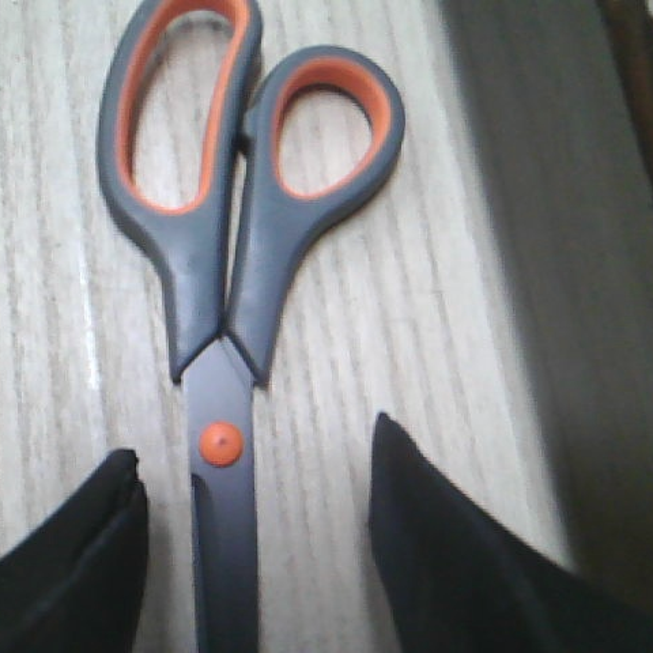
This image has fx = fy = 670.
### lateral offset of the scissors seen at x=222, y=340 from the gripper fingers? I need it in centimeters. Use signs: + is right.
-1.0

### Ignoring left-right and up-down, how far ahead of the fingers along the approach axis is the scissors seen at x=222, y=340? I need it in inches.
2.0

